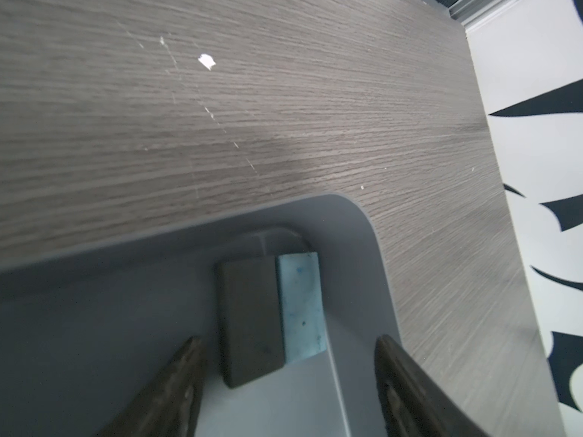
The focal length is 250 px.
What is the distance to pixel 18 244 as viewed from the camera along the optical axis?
0.072m

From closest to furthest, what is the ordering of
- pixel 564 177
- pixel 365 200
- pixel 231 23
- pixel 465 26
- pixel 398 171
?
pixel 231 23 → pixel 365 200 → pixel 398 171 → pixel 564 177 → pixel 465 26

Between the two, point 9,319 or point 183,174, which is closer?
point 9,319

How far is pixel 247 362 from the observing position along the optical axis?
0.321ft

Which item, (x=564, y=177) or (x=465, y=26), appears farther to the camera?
(x=465, y=26)

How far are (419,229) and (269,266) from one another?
0.159 m

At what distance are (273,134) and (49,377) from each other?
123 mm

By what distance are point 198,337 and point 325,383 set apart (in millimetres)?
75

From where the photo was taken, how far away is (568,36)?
1.093 feet

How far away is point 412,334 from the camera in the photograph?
0.189 meters

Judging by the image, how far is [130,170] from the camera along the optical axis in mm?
92

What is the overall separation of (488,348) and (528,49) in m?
0.392

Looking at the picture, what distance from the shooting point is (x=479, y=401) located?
0.775 feet

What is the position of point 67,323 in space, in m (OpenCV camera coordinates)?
(-0.069, 0.030, 0.076)

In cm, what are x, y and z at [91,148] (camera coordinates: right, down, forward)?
(-7.1, -2.3, 8.6)

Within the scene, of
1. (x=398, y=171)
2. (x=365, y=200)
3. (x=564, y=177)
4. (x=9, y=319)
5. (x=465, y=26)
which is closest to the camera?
(x=9, y=319)

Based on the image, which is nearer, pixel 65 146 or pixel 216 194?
pixel 65 146

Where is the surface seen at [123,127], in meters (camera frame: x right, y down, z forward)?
(-0.064, -0.033, 0.093)

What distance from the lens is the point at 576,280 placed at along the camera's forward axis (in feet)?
1.251

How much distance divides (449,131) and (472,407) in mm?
255

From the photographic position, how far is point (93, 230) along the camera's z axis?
0.083 meters

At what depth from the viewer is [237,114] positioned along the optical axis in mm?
124

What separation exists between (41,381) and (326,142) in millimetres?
158
